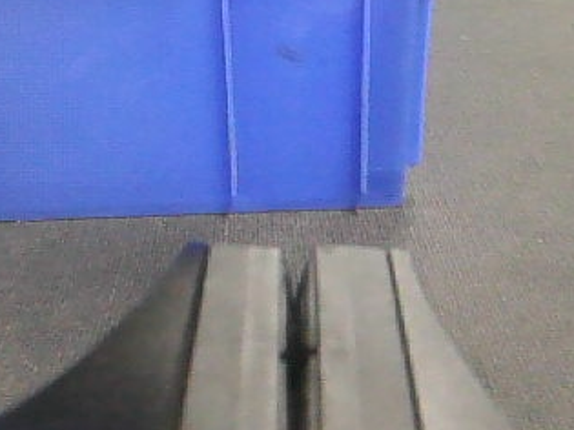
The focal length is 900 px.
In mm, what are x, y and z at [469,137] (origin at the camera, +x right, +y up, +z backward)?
(113, 48, -554)

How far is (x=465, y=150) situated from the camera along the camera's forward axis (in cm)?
53.6

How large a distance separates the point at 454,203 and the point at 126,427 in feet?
1.35

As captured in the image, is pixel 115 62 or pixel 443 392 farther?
pixel 115 62

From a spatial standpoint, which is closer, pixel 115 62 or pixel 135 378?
pixel 135 378

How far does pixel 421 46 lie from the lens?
43.2cm

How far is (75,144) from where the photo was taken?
432mm

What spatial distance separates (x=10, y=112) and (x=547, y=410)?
26.9cm

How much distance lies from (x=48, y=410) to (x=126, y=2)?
13.52 inches

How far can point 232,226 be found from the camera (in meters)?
0.45

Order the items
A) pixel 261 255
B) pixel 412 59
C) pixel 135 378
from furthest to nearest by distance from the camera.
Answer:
1. pixel 412 59
2. pixel 261 255
3. pixel 135 378

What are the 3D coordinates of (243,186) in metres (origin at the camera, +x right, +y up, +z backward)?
(-0.022, 0.014, -0.451)

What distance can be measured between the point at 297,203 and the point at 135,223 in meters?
0.08

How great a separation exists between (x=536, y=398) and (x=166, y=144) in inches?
8.13

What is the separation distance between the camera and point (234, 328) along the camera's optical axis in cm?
9.4

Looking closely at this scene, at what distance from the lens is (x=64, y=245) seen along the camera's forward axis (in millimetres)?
433

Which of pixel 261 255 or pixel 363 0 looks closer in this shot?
pixel 261 255

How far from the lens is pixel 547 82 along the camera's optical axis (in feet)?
2.15

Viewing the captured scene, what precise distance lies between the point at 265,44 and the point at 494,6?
0.51 meters

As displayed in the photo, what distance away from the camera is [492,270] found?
1.354 feet

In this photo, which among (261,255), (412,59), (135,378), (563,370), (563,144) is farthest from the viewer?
(563,144)

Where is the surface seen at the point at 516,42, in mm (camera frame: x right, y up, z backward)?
(195, 146, -748)

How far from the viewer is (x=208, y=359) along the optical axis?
0.09m
